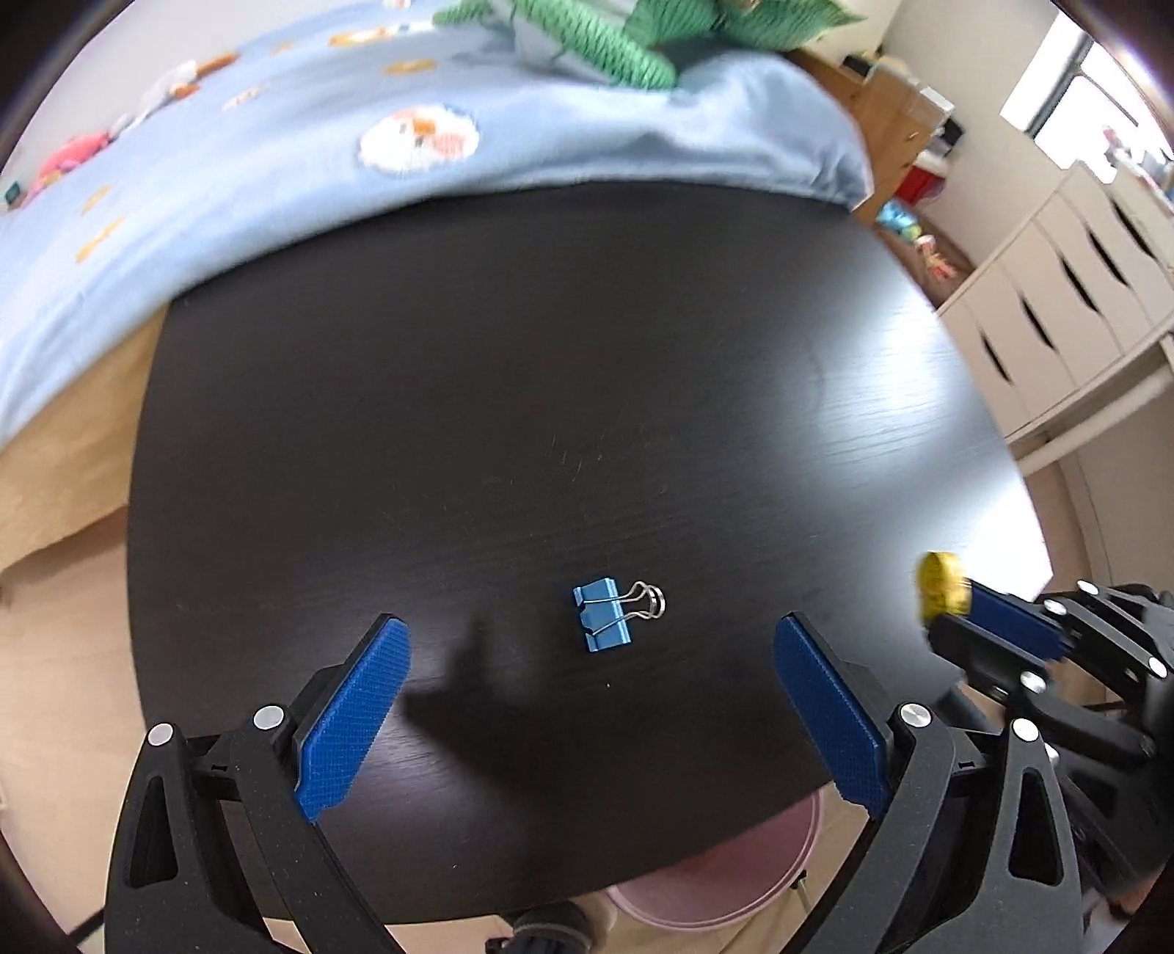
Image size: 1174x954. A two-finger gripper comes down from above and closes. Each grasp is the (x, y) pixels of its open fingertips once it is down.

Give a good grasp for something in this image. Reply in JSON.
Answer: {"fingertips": [[558, 531], [648, 696]]}

